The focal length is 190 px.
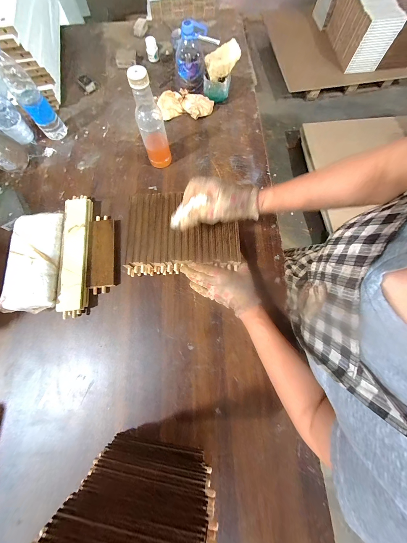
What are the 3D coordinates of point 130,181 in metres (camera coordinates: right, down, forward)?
(-0.207, -0.256, 0.548)

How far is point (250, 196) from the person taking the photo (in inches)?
13.50

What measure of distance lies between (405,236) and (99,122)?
798 mm

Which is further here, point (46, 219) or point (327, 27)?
point (327, 27)

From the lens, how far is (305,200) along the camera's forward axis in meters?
0.331

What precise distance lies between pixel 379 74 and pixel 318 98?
451 mm

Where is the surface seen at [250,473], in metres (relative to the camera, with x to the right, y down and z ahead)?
(0.090, 0.387, 0.367)

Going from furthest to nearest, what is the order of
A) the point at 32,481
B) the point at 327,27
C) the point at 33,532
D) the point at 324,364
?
1. the point at 327,27
2. the point at 32,481
3. the point at 33,532
4. the point at 324,364

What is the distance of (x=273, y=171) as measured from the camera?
1.475 metres

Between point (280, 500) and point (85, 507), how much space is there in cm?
33.7

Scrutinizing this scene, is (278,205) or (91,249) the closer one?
(278,205)

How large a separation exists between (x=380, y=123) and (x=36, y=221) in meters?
2.097

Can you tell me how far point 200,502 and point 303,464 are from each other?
21.8 cm

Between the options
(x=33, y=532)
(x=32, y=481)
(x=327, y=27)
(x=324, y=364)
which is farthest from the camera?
(x=327, y=27)

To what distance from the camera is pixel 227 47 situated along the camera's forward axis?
1.689ft

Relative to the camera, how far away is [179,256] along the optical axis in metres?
0.422

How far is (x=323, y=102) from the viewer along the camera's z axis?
1.571m

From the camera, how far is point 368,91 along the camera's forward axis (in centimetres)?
151.5

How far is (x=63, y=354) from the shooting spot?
1.402ft

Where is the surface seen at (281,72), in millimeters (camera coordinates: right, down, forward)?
(660, -1686, 1625)

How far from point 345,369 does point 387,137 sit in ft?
6.109

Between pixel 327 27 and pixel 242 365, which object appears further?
pixel 327 27

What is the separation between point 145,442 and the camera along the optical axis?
0.371 meters
